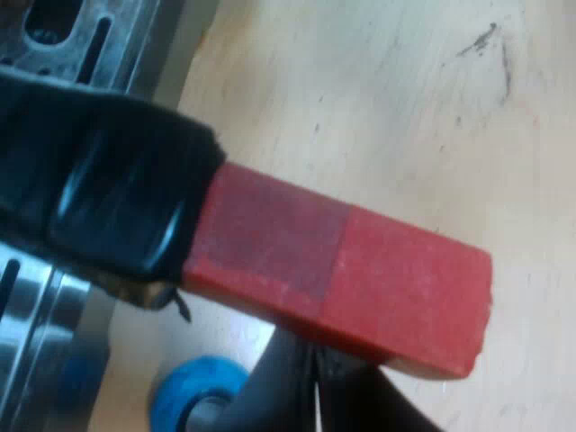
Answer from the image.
Depth estimate for the blue tamper @ <193, 400>, please. Report lengths in centimeters.

approximately 23.1 centimetres

Estimate the true distance between the surface at <501, 39> and the blue tamper @ <193, 400>. Report lengths in centimeters.

approximately 27.4 centimetres

Camera-to-surface at <485, 58> range (centimeters)?

approximately 33.1 centimetres

Compare the depth of the surface at <62, 366> and the surface at <513, 190>. Which is farther?

the surface at <513, 190>

